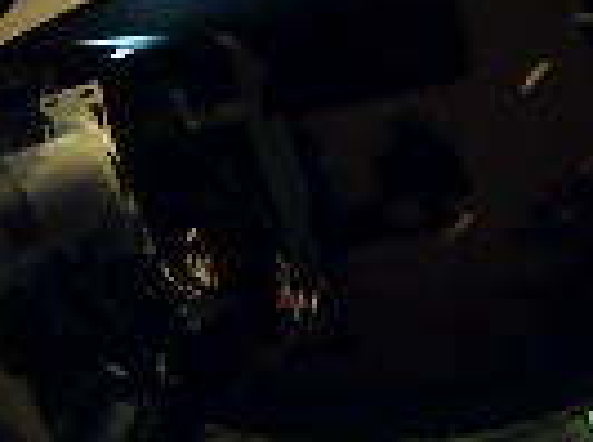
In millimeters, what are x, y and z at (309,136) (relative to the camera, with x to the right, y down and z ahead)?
(38, -269, 1126)

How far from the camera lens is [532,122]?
909 millimetres

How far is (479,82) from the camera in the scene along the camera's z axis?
890mm

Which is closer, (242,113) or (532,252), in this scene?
(242,113)

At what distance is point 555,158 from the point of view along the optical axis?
0.956m

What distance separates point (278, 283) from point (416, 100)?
661 mm

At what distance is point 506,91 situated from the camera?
880 mm

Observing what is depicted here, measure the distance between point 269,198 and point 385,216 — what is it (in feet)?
1.616

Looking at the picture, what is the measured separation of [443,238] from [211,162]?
815 millimetres

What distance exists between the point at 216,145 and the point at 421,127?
629mm

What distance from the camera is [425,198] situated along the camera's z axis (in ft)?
3.705

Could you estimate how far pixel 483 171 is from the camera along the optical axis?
103.9cm

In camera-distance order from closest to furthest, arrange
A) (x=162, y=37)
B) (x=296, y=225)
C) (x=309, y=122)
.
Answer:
(x=162, y=37), (x=296, y=225), (x=309, y=122)

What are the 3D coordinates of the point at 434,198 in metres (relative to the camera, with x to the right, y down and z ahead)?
(0.456, -0.055, 1.124)

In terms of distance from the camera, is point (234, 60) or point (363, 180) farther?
point (363, 180)

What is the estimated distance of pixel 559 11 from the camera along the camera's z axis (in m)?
0.683

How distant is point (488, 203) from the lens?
3.577ft

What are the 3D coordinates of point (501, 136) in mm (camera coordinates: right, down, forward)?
(661, -236, 961)

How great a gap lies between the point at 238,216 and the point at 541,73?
99.2cm

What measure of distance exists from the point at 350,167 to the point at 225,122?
50.5 cm

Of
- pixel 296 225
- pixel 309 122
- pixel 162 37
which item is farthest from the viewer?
pixel 309 122

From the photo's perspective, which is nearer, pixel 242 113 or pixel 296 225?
pixel 242 113

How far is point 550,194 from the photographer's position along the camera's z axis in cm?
102.8
